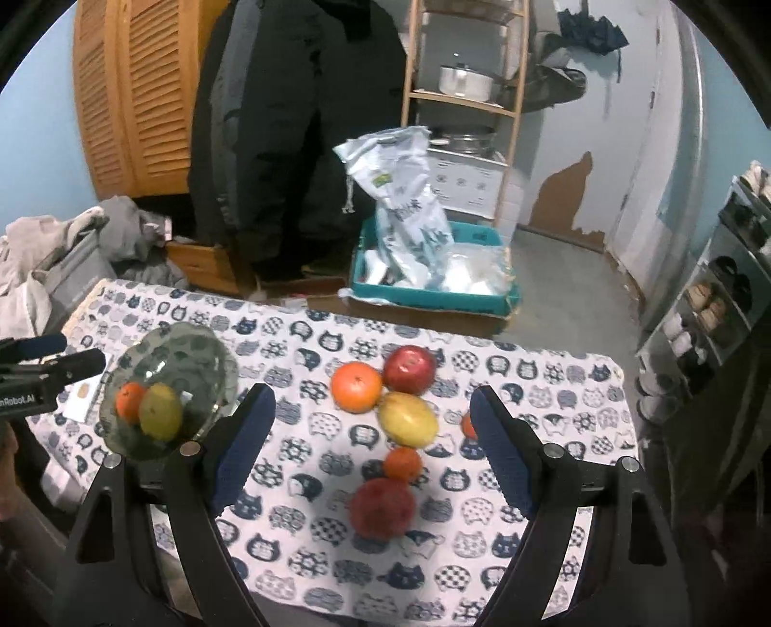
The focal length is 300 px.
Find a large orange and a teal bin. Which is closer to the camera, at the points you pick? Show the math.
Large orange: at (356, 393), depth ≈ 34.6 cm
Teal bin: at (434, 290), depth ≈ 60.4 cm
Comparison: 34.6 < 60.4
Closer: large orange
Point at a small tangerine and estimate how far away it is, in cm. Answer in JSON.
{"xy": [403, 464], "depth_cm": 29.6}
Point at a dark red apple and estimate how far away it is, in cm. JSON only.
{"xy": [382, 508], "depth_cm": 23.9}
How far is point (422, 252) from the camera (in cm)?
61.2
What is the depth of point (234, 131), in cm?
50.6
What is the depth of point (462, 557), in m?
0.234
